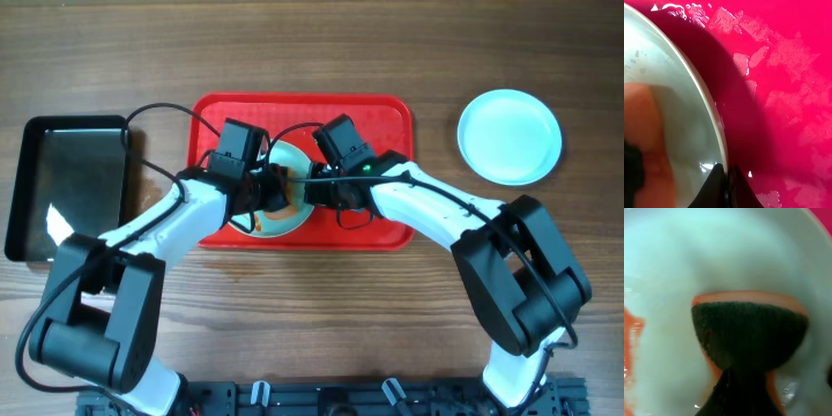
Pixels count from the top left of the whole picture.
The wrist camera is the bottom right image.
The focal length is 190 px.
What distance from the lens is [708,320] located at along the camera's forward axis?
9.5 cm

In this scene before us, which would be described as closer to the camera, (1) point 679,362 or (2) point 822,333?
(1) point 679,362

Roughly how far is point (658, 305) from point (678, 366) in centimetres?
3.3

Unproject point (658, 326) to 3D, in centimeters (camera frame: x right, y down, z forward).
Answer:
(-3.5, 0.8, 9.8)

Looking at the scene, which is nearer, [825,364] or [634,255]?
[634,255]

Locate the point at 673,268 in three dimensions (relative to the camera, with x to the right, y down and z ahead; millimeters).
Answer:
(-28, -22, 98)

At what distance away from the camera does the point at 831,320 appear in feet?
0.421

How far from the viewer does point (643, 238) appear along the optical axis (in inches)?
3.61

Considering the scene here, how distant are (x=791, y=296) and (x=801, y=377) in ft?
0.184

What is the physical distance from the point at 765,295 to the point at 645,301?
0.064 metres

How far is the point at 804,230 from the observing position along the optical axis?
0.370ft

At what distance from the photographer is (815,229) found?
0.117 metres

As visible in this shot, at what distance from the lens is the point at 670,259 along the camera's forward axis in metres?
0.097

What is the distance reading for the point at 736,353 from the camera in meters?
0.087

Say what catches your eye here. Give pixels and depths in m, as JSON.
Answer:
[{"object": "dirty plate", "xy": [671, 277], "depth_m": 0.099}, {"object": "sponge", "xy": [749, 333], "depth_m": 0.088}]

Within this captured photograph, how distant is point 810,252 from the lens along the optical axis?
0.114 m
